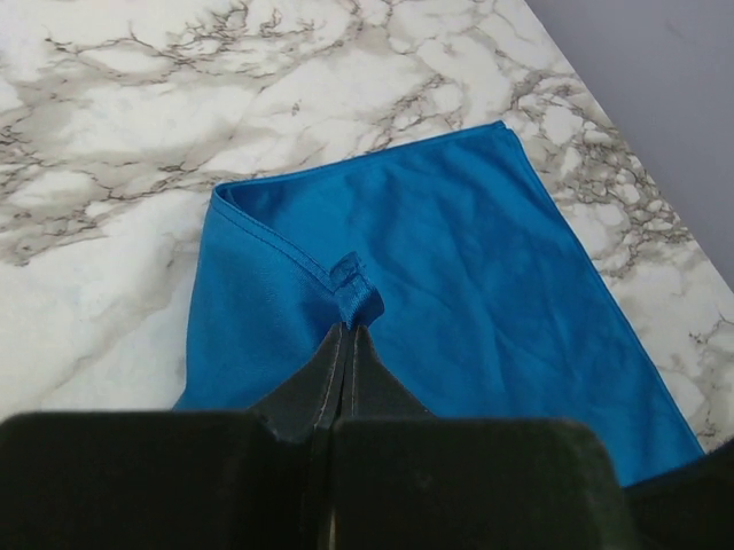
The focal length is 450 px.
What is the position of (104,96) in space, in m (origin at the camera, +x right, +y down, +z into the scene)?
(-0.181, -0.125, 0.303)

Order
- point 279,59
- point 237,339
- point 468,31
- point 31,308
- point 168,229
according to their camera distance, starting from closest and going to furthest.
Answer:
1. point 237,339
2. point 31,308
3. point 168,229
4. point 279,59
5. point 468,31

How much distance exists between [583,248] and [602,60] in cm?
24.5

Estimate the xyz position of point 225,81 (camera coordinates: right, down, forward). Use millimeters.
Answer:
(-110, -150, 337)

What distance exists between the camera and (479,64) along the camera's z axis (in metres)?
0.437

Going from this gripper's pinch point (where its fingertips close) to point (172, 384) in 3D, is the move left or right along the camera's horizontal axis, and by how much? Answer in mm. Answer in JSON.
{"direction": "left", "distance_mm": 108}

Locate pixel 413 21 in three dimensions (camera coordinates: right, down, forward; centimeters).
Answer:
(4.1, -24.9, 42.7)

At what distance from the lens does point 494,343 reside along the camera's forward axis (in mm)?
333

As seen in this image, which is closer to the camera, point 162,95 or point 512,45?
point 162,95

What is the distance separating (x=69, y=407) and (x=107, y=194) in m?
0.130

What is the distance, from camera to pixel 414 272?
33.2 cm

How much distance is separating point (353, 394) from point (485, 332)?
0.261 metres

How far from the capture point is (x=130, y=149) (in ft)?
0.972

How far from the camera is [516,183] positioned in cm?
39.1

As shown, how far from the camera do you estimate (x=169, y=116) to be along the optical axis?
1.028ft

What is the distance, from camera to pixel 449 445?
0.108ft

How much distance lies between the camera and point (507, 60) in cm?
45.3

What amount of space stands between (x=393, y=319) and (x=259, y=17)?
0.273 metres

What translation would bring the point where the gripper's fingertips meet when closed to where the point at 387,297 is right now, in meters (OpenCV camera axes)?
(0.018, -0.007, 0.168)

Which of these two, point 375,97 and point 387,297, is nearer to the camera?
point 387,297

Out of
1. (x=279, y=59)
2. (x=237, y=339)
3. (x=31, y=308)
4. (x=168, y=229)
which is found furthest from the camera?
(x=279, y=59)

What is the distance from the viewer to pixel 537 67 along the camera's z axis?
465 mm

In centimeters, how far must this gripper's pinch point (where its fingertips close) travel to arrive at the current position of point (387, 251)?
18.6

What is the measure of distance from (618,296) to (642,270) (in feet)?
0.149

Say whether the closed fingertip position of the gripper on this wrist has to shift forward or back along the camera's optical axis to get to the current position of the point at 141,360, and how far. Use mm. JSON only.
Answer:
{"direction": "forward", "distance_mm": 107}

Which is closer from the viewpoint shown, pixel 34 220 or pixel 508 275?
pixel 34 220

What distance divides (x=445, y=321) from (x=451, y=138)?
166 mm
